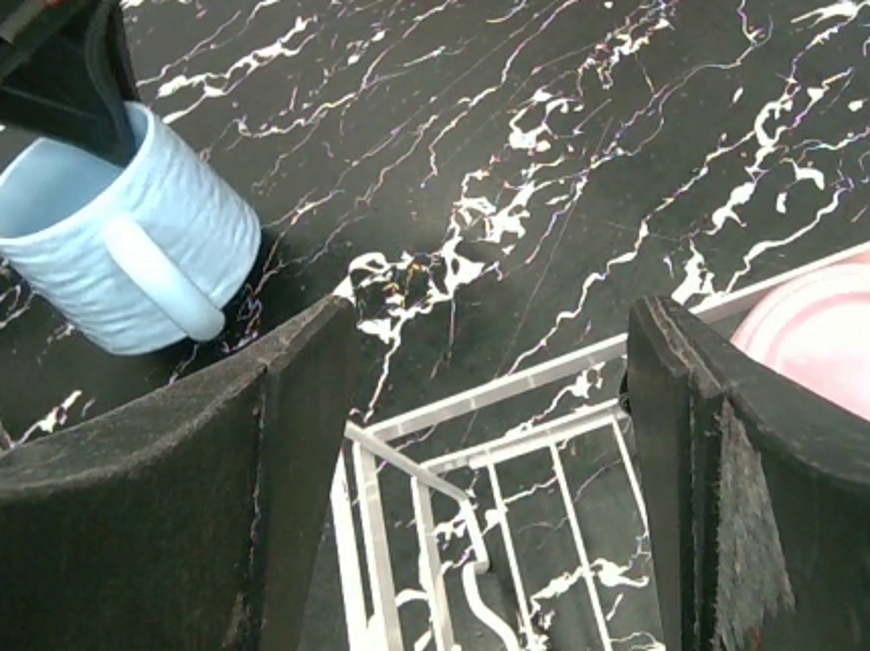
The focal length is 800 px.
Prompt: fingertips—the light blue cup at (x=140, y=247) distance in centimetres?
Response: 24.7 centimeters

